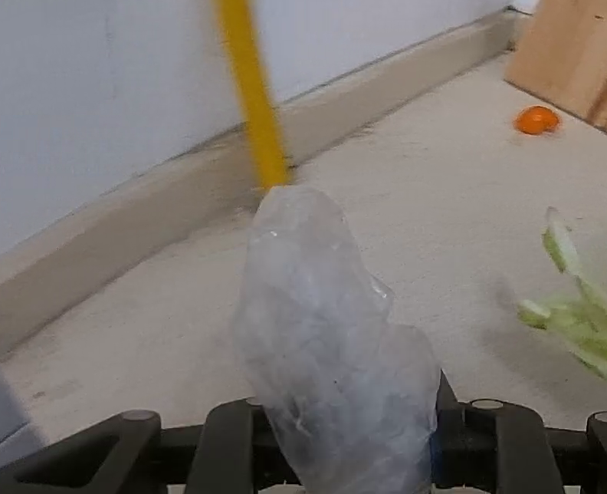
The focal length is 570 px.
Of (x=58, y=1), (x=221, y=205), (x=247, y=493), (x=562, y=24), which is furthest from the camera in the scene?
(x=562, y=24)

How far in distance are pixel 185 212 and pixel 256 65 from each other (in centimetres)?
9.1

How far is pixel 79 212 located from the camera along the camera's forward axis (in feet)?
0.921

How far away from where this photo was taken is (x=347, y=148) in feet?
1.297

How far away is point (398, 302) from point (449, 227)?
0.071 metres

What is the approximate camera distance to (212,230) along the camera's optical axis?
330mm

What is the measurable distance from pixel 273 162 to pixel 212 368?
0.120 m

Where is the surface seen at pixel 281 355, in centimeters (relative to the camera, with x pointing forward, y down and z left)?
(10.7, 2.0, 0.4)

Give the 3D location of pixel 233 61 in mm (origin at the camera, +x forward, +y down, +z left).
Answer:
(289, -97, 38)

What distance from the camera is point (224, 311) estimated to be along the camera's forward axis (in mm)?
286

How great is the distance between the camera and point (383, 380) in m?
0.112

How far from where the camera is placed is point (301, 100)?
1.203 feet

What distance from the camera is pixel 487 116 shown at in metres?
0.437

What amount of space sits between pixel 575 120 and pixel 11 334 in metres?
0.446

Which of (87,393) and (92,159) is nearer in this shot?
(87,393)

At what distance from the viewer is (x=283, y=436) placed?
0.341 feet

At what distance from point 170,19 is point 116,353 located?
0.545 feet

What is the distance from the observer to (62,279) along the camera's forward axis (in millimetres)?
274

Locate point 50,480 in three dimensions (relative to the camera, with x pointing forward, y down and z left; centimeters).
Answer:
(7.6, 3.5, 3.9)

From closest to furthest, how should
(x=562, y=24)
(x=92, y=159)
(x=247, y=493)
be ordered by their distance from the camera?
(x=247, y=493) → (x=92, y=159) → (x=562, y=24)

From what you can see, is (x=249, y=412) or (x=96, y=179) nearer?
(x=249, y=412)

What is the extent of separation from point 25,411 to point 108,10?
7.43 inches
